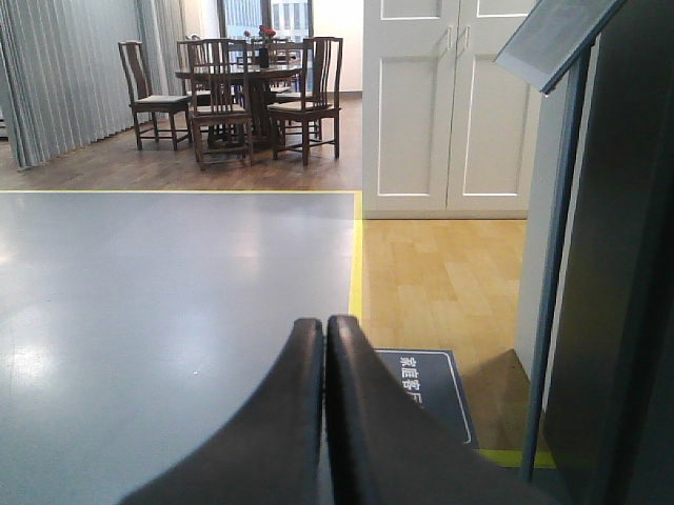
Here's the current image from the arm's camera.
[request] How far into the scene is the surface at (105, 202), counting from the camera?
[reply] 3.45 m
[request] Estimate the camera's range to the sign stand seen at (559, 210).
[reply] 0.79 m
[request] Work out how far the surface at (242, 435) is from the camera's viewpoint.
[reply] 0.07 m
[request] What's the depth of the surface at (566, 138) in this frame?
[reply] 0.76 m
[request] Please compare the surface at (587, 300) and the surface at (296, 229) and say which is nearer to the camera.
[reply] The surface at (587, 300)
